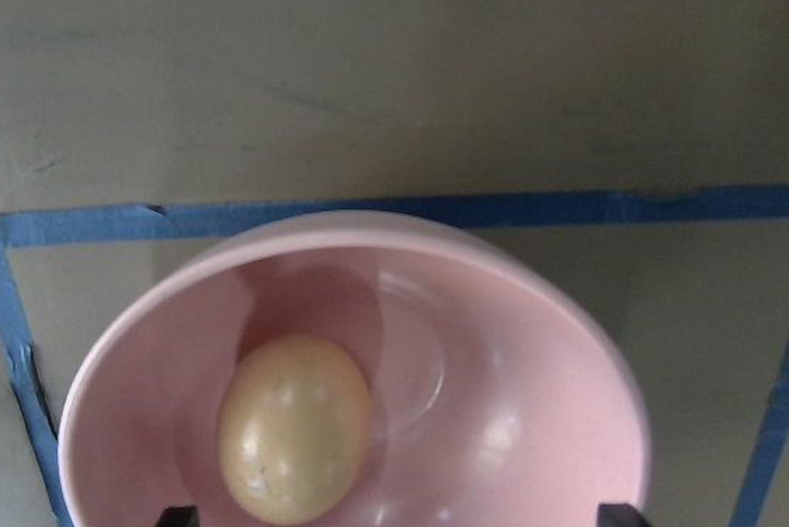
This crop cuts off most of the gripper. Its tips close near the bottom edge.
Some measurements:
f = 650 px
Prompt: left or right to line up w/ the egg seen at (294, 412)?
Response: left

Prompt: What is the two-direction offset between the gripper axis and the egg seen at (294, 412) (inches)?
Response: 1.0 left / 0.9 up

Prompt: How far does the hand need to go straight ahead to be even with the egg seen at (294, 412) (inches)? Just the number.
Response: 0.4

